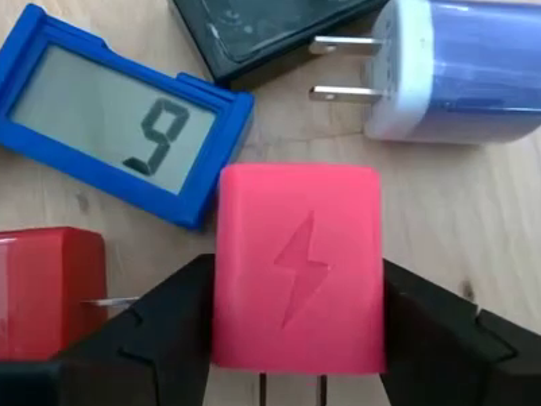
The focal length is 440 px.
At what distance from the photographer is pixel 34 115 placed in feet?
0.338

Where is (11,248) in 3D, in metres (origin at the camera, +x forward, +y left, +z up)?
(0.084, 0.052, -0.009)

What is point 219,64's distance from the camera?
0.340 feet

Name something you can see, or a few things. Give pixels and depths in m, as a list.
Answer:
- red charger block [297,266]: 0.081 m

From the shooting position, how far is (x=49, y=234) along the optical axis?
0.284 feet

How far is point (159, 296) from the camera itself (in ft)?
0.257

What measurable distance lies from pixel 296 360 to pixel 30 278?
0.054m

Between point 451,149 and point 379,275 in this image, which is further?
point 451,149

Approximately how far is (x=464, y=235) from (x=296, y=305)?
0.058 metres

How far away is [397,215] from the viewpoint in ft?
0.377

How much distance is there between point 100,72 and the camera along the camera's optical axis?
0.105m

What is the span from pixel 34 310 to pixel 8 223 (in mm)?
39

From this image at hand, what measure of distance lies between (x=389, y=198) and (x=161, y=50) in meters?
0.074

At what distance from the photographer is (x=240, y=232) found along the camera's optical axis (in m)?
0.082

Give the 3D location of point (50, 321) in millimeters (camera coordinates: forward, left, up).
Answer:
(83, 44, -23)

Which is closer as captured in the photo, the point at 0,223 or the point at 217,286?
the point at 217,286

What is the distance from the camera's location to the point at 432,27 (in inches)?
3.60
